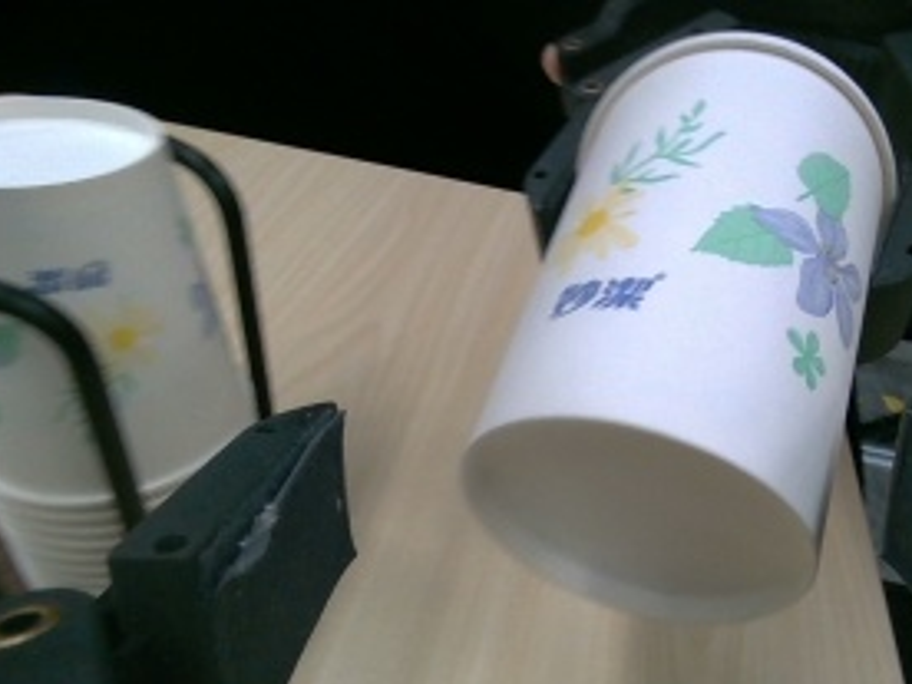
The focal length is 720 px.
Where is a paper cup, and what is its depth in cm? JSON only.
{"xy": [649, 464], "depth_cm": 10.1}
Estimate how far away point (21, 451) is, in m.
0.170
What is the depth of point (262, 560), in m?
0.072
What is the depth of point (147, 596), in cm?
6.4
